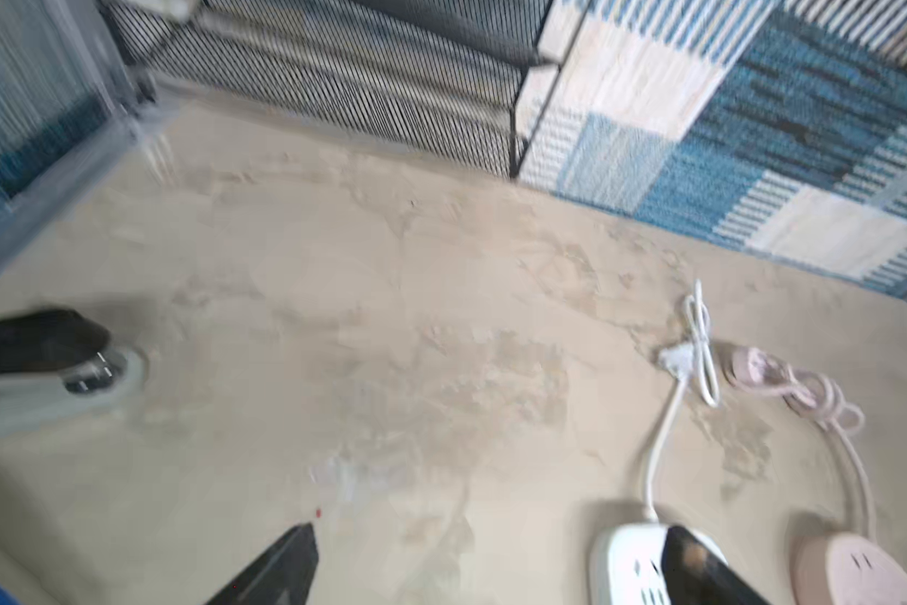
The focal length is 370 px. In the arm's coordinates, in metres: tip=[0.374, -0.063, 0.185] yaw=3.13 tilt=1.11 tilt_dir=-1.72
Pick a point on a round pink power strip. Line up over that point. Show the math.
Round pink power strip: pixel (857, 592)
Spot straight below the gripper: (407, 549)
Error right in the picture ≈ 0.328 m
Error up in the picture ≈ -0.023 m
Picture right, in the arm's axes = (cos(yaw), sin(yaw)) = (cos(3.13), sin(3.13)) = (-1.000, 0.012)
Picture up, in the arm's axes = (-sin(yaw), cos(yaw)) = (-0.012, -1.000)
Move = error right · picture right + error up · picture up = 0.328 · (-1.000, 0.012) + (-0.023) · (-0.012, -1.000) = (-0.328, 0.027) m
New position = tip + move = (0.374, -0.063) + (-0.328, 0.027) = (0.046, -0.036) m
Distance to move = √((-0.328)² + 0.027²) = 0.329 m
Lined up already (within 0.02 m)? 0.329 ≥ 0.02, so no
